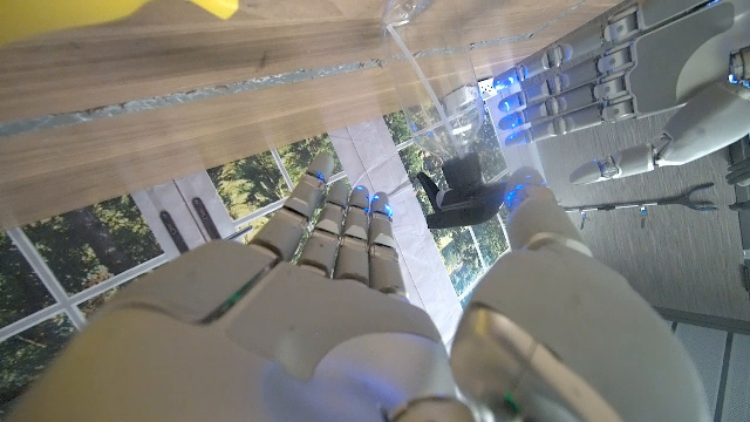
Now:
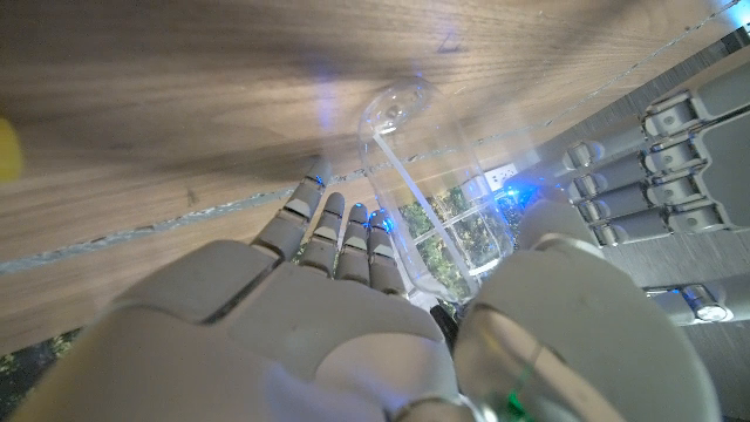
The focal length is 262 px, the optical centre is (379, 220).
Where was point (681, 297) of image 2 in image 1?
[596, 164]
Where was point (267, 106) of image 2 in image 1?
out of view
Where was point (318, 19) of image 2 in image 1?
out of view
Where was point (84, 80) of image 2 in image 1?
out of view
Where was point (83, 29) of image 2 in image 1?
out of view
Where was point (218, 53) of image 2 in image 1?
out of view
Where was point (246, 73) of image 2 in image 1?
out of view
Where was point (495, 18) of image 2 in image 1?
out of view
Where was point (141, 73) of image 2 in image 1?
out of view
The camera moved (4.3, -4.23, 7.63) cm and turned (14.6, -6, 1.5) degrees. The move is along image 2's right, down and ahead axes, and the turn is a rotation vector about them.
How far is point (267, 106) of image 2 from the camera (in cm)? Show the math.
Match in image 1: out of view, so can't triangulate
Depth by eye: about 11.6 cm
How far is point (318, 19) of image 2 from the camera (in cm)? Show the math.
Match in image 1: out of view, so can't triangulate
Depth by eye: about 8.9 cm
